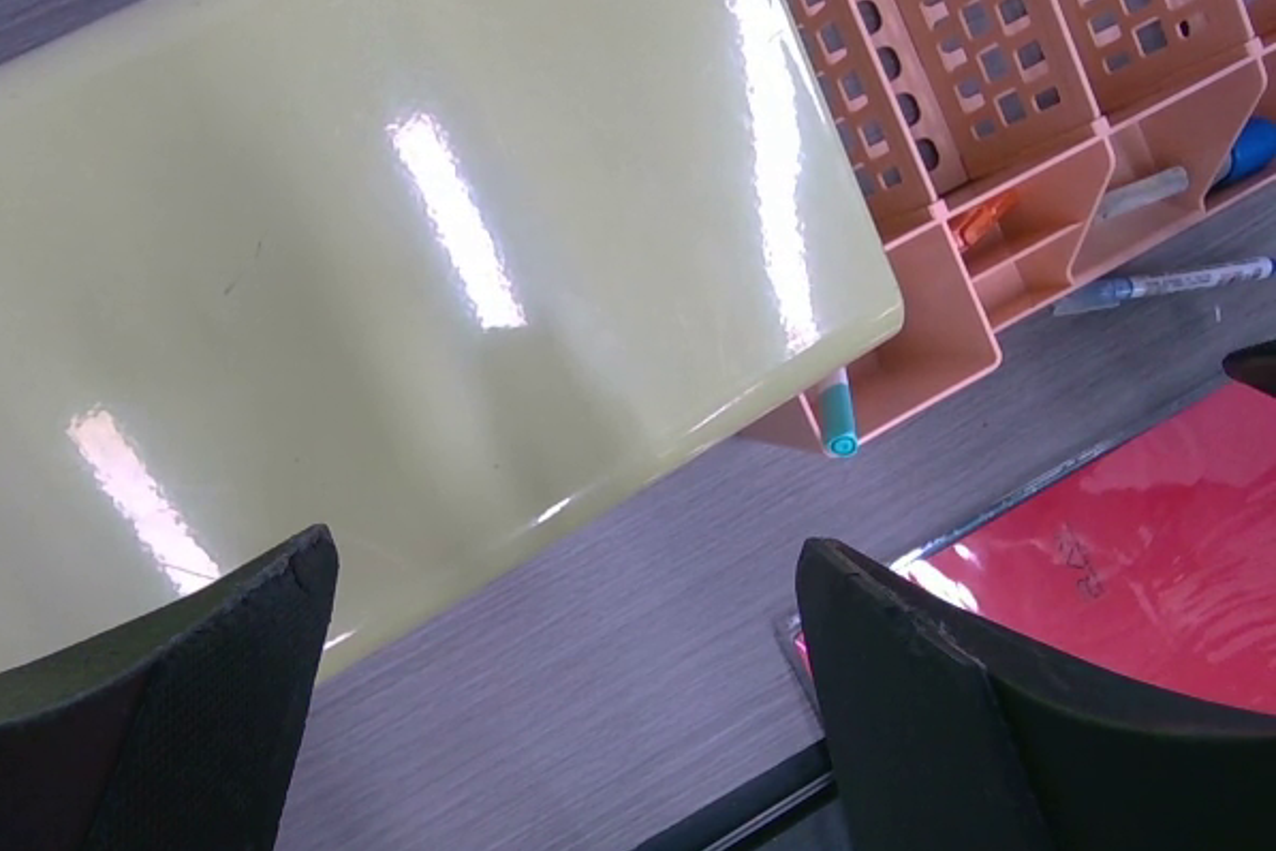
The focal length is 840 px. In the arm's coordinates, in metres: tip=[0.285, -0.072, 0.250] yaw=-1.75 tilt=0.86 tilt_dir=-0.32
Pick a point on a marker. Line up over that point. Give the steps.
Marker: at (1150, 285)
Where the gripper would land: (541, 511)
Offset right in the image ≈ 0.335 m
Offset up in the image ≈ 0.091 m
Image right, in the arm's axes = (cos(yaw), sin(yaw)) = (cos(-1.75), sin(-1.75)) = (-0.178, -0.984)
Image up, in the arm's axes = (-sin(yaw), cos(yaw)) = (0.984, -0.178)
Move = offset right · image right + offset up · image up = 0.335 · (-0.178, -0.984) + 0.091 · (0.984, -0.178) = (0.030, -0.346) m
New position = tip + move = (0.285, -0.072) + (0.030, -0.346) = (0.315, -0.418) m
Distance to move = √(0.030² + (-0.346)²) = 0.347 m
Lined up before moving (within 0.02 m)? 0.347 ≥ 0.02, so no
